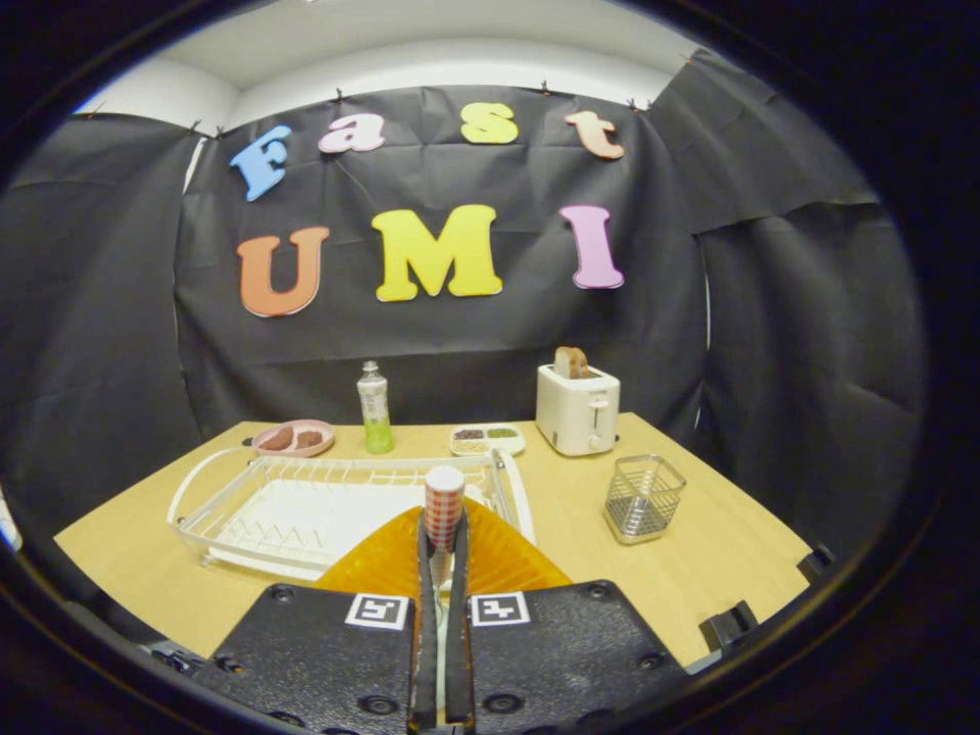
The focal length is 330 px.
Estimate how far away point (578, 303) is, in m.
0.873
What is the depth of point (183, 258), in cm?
78.2
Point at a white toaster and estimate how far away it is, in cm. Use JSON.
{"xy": [577, 409], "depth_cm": 57.6}
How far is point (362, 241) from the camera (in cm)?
83.8
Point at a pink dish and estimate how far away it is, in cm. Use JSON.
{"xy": [295, 439], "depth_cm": 71.5}
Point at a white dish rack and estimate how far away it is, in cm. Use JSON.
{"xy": [270, 510], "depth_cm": 40.5}
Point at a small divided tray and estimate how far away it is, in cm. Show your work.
Position in the image: (488, 439)
Edges: (449, 440), (525, 440)
Apparent size = 525 - 449 = 76 px
Actual size ≈ 16.4 cm
Distance from the camera = focal length * actual size / apparent size = 330 * 16.4 / 76 = 71.2 cm
